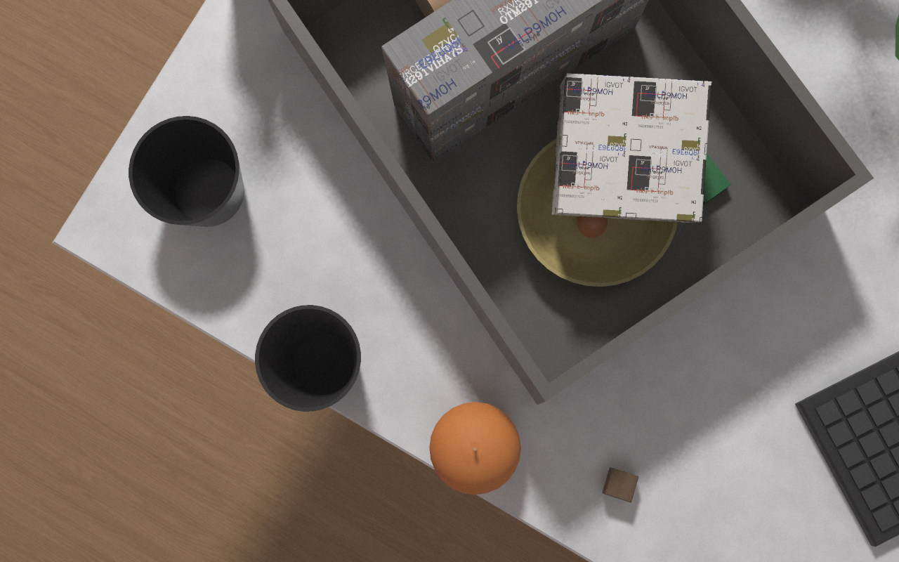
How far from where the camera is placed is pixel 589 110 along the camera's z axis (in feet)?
2.728

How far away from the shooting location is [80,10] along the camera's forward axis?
1659mm

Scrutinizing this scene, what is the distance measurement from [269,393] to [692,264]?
1.226 feet

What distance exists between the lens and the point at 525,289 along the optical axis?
3.077 feet

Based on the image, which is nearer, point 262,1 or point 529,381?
point 529,381

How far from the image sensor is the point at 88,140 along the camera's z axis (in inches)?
64.25

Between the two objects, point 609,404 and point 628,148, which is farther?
point 609,404

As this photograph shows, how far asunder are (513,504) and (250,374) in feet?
2.447

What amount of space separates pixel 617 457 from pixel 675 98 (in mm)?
302

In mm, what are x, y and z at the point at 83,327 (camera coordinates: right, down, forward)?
(-534, 68, 1595)

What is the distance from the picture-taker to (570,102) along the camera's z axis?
0.832 metres

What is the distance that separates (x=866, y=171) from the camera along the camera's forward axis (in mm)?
825

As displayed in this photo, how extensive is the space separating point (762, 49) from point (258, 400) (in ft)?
3.159

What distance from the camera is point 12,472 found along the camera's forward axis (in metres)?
1.570

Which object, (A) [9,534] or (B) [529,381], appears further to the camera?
(A) [9,534]

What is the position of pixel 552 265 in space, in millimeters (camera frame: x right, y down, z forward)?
(86, -13, 911)

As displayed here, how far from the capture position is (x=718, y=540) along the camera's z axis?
2.981ft
